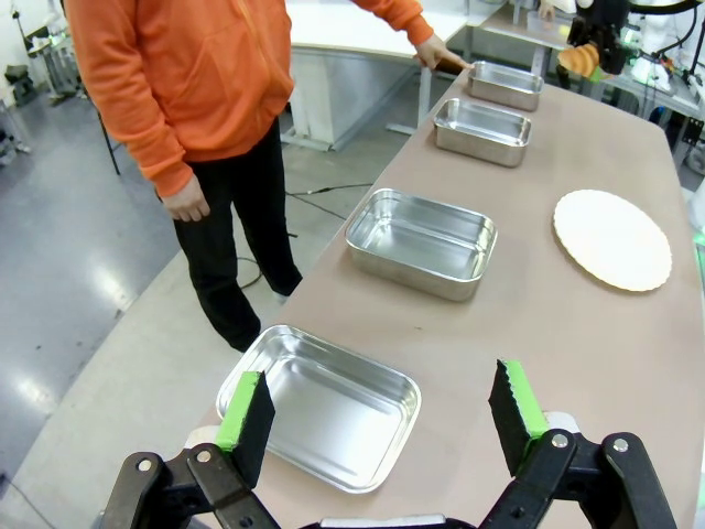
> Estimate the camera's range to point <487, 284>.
approximately 51.9 cm
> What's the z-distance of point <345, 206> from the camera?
approximately 191.3 cm
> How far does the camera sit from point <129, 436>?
approximately 121.2 cm
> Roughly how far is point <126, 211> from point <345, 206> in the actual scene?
approximately 125.3 cm
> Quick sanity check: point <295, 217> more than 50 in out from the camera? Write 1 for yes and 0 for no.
1
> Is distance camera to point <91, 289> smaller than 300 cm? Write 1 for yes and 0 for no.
1
